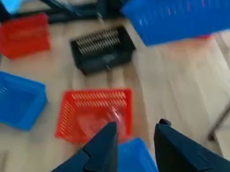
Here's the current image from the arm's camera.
* **gap fingertips the red basket at [94, 112]:** 0.389 metres
